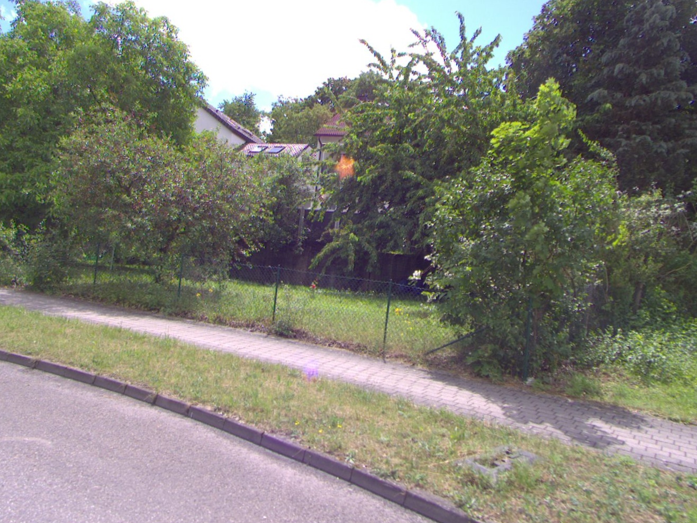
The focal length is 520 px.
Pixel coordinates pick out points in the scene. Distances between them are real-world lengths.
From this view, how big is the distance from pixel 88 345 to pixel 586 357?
7.96 m

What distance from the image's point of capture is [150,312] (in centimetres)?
1116

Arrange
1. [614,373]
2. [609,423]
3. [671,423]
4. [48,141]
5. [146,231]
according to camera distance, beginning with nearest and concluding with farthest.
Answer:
1. [609,423]
2. [671,423]
3. [614,373]
4. [146,231]
5. [48,141]

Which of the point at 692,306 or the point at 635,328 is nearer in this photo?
the point at 635,328

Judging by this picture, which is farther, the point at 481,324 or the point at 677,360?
the point at 677,360

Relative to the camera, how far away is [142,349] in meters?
7.01

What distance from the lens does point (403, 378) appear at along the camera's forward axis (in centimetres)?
750

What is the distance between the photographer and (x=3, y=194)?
15.3 meters

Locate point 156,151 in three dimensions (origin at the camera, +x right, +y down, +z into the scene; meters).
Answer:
(-4.83, -2.67, 12.89)

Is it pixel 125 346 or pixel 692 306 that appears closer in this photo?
pixel 125 346

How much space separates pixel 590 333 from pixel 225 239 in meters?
8.96

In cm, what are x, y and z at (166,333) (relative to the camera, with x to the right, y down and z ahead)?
(-312, 118, 869)

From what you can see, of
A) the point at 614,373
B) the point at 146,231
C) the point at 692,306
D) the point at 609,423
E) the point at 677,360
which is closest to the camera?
the point at 609,423

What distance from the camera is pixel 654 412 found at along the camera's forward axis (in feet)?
24.0

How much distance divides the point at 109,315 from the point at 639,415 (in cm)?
890

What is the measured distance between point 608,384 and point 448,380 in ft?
8.97

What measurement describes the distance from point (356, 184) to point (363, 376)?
44.9ft

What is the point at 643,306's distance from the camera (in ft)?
40.1

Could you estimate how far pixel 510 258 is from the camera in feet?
26.8

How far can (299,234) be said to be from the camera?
86.1 ft

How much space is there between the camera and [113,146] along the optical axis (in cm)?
1187

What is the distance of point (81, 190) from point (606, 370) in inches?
444

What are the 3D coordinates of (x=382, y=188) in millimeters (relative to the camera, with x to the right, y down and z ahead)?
(1109, -2395, 18092)
